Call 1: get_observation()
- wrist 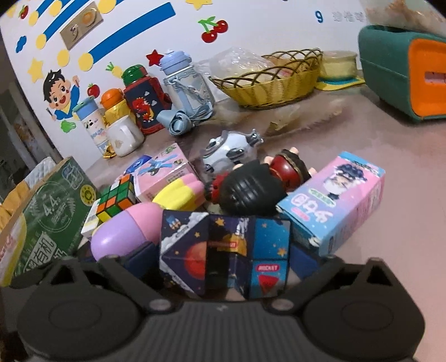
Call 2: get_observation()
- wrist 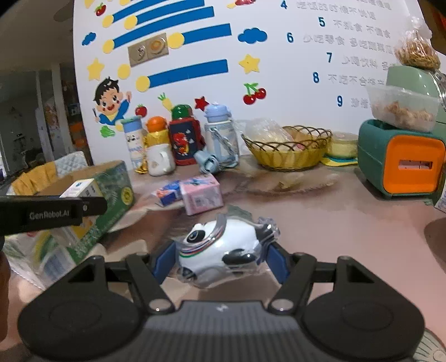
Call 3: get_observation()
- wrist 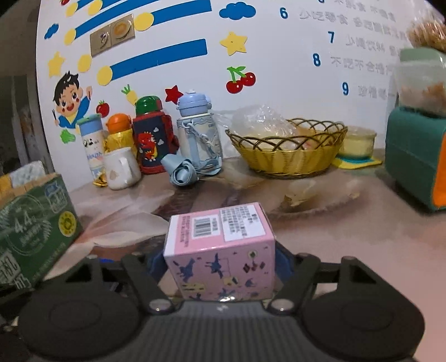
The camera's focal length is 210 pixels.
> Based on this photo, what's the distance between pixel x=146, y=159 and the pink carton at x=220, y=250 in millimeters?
429
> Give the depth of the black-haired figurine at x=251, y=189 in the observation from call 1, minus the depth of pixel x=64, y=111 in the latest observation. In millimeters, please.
-372
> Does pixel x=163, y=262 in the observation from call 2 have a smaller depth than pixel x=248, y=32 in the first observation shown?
Yes
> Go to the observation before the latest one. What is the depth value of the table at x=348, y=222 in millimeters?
274
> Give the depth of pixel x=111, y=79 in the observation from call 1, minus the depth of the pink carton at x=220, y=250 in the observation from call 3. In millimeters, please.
379
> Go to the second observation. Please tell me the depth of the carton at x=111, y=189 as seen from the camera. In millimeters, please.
358
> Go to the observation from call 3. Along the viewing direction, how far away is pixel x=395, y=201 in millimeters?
226
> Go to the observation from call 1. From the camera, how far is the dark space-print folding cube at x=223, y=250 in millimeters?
118
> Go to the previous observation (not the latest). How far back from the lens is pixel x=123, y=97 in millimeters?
666
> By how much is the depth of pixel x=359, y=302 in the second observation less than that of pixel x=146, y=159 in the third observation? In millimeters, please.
429
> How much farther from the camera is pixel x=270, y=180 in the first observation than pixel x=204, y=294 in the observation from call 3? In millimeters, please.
33
